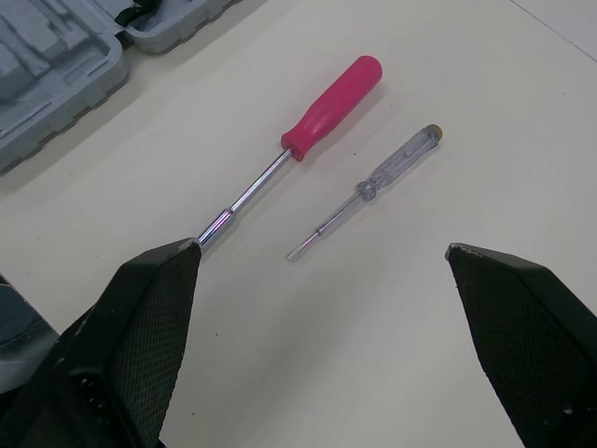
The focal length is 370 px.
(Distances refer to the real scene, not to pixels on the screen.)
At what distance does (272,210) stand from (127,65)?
14.1 centimetres

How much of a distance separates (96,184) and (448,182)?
225mm

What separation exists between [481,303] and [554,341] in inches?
0.94

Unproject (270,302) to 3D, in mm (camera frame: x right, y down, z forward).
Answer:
(-17, 45, 215)

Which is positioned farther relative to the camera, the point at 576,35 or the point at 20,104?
the point at 576,35

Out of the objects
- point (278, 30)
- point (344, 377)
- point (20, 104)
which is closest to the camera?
point (344, 377)

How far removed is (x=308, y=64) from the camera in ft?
0.84

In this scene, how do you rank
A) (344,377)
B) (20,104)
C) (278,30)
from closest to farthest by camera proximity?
1. (344,377)
2. (20,104)
3. (278,30)

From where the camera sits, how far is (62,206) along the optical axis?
22.0cm

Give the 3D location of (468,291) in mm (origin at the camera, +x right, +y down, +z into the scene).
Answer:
(43, 16, 92)

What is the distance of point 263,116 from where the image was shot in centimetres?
24.4

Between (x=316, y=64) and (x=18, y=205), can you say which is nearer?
(x=18, y=205)

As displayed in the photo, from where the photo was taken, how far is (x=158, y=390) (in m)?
0.07

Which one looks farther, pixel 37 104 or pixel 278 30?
pixel 278 30

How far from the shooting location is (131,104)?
238 mm

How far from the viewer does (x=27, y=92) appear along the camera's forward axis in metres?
0.23

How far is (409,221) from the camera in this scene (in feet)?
0.77

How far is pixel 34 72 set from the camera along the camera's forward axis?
22.8 cm

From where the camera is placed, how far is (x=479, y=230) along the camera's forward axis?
9.18 inches

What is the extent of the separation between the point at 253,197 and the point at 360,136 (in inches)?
3.28

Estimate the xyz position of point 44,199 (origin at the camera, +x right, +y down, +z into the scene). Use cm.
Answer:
(-15.6, -1.7, 22.0)

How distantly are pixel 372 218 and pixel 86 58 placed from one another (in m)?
0.22

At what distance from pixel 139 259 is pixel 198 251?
23 millimetres
